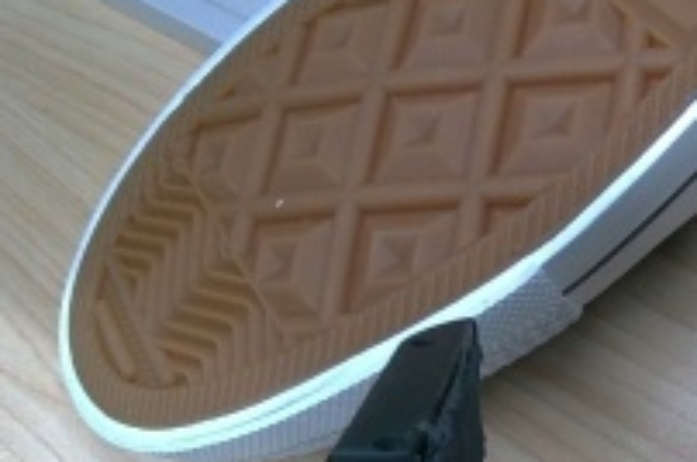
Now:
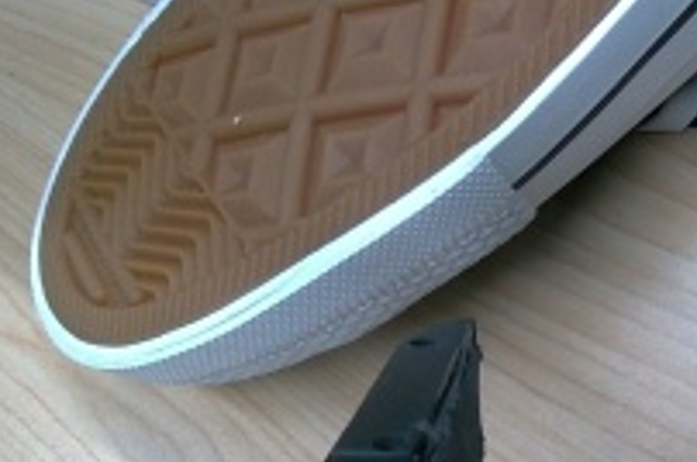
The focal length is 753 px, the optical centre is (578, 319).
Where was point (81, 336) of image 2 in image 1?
[109, 412]
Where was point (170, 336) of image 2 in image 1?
[203, 425]
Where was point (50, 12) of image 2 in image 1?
[85, 46]
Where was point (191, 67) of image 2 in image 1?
[234, 139]
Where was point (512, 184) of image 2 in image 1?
[563, 291]
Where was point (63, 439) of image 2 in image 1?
out of view
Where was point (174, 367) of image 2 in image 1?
[206, 455]
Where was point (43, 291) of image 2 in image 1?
[71, 358]
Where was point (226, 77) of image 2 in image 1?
[269, 154]
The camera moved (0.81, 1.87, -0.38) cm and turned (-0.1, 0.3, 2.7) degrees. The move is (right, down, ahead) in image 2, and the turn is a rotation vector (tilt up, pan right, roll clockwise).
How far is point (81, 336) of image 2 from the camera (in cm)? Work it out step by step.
Match in image 1: (109, 412)
Lens distortion: small
Corrected for the turn = (109, 412) rotated by (0.1, -0.3, -2.7) degrees = (109, 433)
Disparity in y = 433 - 336 = 97 px
Pixels from centre = 433 - 319 = 114 px
Depth = (focal length × move down - pixels from centre × move ahead) / disparity = (753 × 1.87 - 114 × (-0.38)) / 97 = (1408.11 - (-43.32)) / 97 = 1451.43 / 97 = 15.0 cm
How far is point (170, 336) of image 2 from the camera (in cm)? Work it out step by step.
Match in image 1: (203, 425)
Lens distortion: small
Corrected for the turn = (203, 425) rotated by (0.1, -0.3, -2.7) degrees = (204, 442)
Disparity in y = 442 - 336 = 106 px
Pixels from centre = 442 - 319 = 123 px
Depth = (focal length × move down - pixels from centre × move ahead) / disparity = (753 × 1.87 - 123 × (-0.38)) / 106 = (1408.11 - (-46.74)) / 106 = 1454.85 / 106 = 13.7 cm
